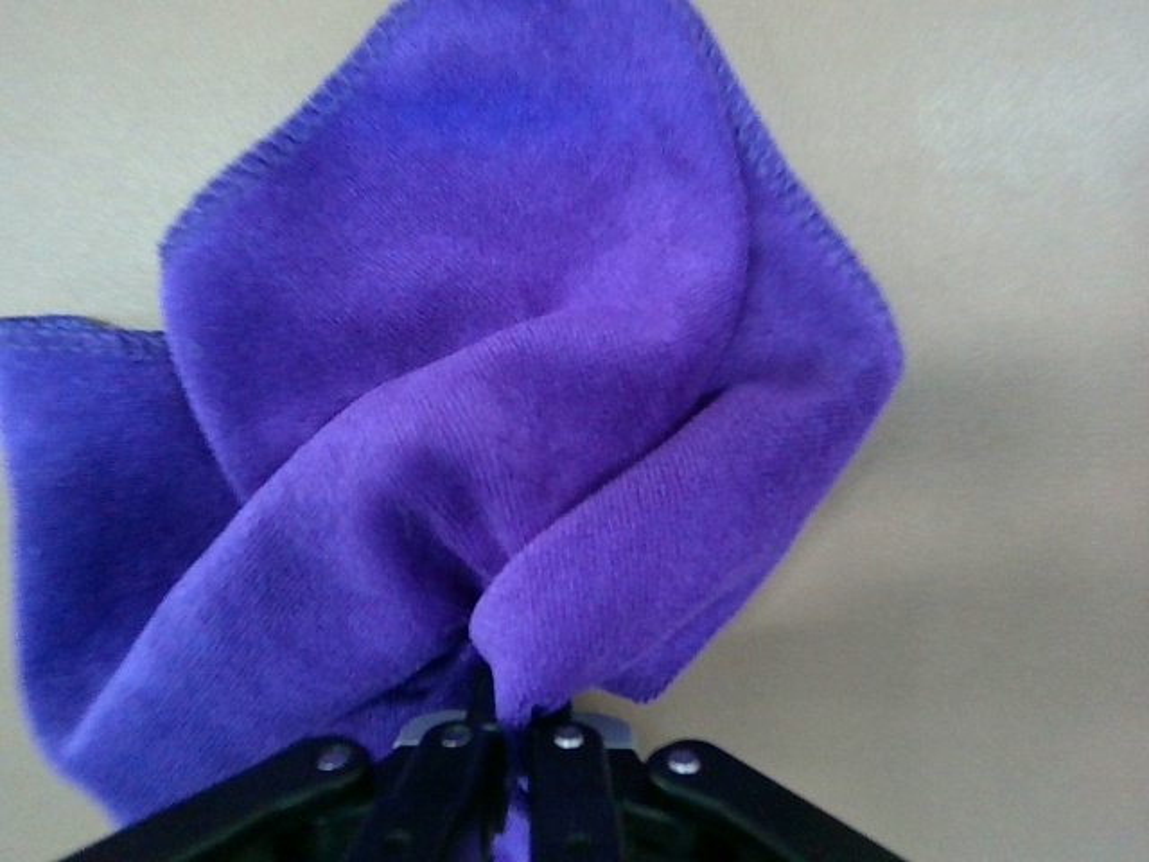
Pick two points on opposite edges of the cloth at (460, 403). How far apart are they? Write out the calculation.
True size ≈ 20.6 cm
Endpoints: (40, 740), (776, 151)
Size in pixels = √((776 - 40)² + (740 - 151)²) = 943 px
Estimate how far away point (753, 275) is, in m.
0.147
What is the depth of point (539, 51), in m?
0.143
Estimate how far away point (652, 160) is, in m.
0.144
